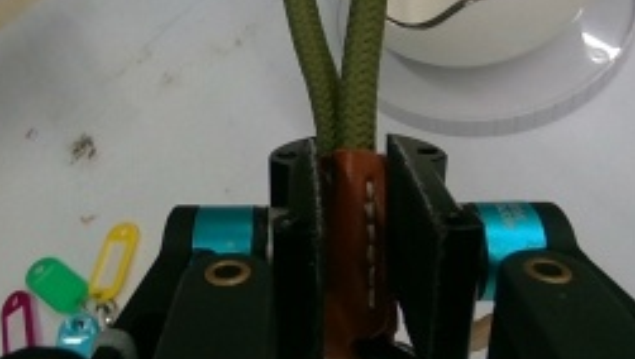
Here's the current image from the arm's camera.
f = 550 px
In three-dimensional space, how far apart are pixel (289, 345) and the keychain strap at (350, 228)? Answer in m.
~0.024 m
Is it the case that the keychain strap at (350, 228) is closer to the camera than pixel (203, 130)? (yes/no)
yes
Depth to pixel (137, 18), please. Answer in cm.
~41.1 cm
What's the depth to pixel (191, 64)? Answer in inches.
~14.7 in
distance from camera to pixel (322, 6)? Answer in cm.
~36.6 cm
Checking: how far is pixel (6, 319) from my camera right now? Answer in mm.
~318 mm
